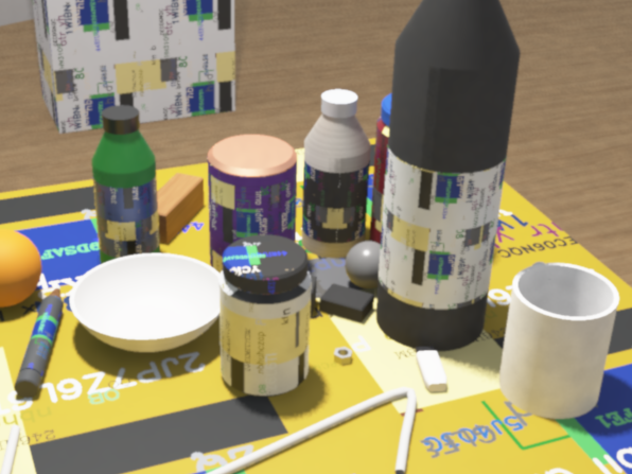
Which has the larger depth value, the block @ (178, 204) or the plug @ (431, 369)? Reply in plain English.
Of the block @ (178, 204) and the plug @ (431, 369), the more remote from the camera is the block.
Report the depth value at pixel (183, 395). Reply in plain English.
Pixel (183, 395) has a depth from the camera of 77.1 cm.
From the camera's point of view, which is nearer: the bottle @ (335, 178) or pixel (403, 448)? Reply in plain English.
Between the bottle @ (335, 178) and pixel (403, 448), the one more in the foreground is pixel (403, 448).
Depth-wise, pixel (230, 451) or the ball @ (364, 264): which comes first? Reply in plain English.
Of pixel (230, 451) and the ball @ (364, 264), nearest the camera position is pixel (230, 451).
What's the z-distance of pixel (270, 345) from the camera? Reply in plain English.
Pixel (270, 345) sits 74.2 cm from the camera.
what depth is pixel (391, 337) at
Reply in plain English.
As far as I can tell, pixel (391, 337) is 83.8 cm from the camera.
